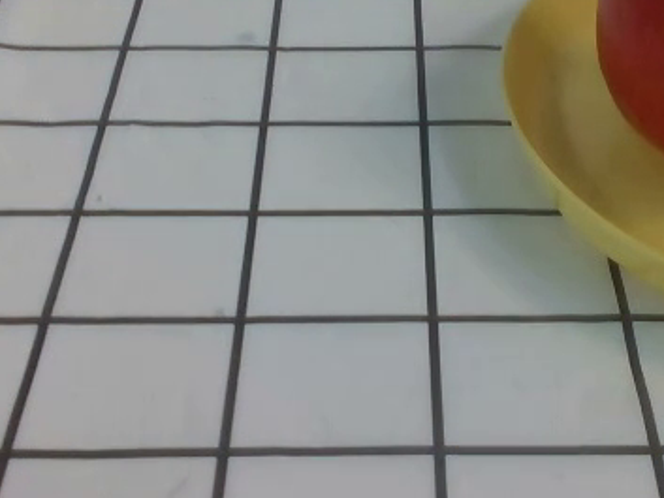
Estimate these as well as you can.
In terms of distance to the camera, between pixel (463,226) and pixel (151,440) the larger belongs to pixel (463,226).
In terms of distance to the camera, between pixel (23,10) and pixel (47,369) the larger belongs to pixel (23,10).
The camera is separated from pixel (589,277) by 290 mm.
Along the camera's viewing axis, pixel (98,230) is 311 mm out.
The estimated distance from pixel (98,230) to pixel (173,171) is 29 mm.
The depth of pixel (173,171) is 327 mm.
